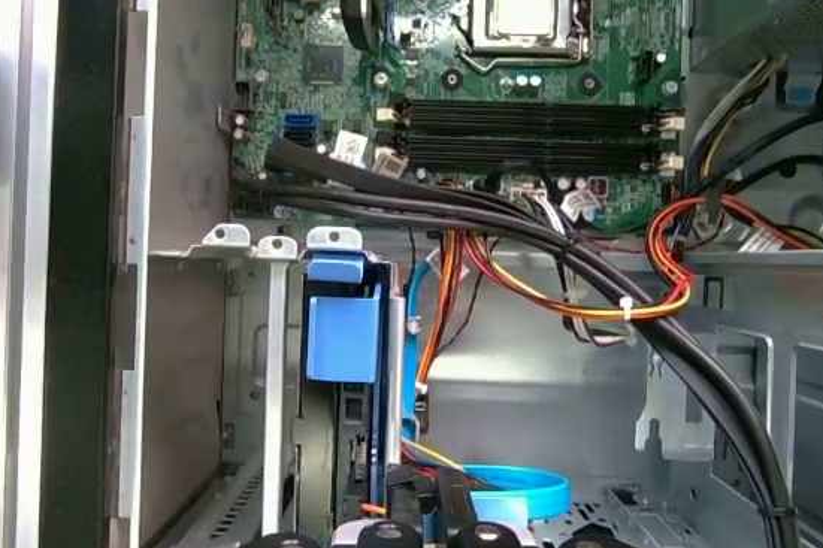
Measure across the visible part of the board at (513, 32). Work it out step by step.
Physical span ≈ 24.2 cm
Edge pixels: (239, 32), (681, 32)
Span in pixels = 681 − 239 = 442 px
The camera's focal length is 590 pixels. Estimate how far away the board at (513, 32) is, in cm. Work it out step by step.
Depth = focal length × physical span ÷ span in pixels = 590 × 24.2 ÷ 442 = 32.3 cm
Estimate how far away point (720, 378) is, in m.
0.220
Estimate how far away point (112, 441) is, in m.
0.172
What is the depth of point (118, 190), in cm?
17.2
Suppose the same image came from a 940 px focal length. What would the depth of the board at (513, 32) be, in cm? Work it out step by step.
Depth = focal length × physical span ÷ span in pixels = 940 × 24.2 ÷ 442 = 51.5 cm
